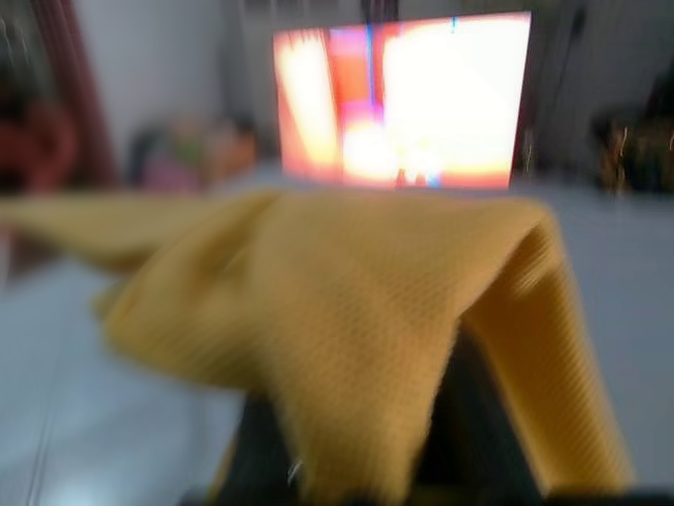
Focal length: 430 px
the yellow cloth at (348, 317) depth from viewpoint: 2.4 in
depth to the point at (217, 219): 3.4 in
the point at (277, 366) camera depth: 2.4 in
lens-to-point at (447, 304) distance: 2.4 in
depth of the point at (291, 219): 3.1 in
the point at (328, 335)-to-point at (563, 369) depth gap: 1.3 in
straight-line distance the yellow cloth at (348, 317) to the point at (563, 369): 2.4 in
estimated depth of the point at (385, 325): 2.4 in
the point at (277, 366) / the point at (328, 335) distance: 0.3 in
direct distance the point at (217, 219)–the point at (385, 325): 1.7 in
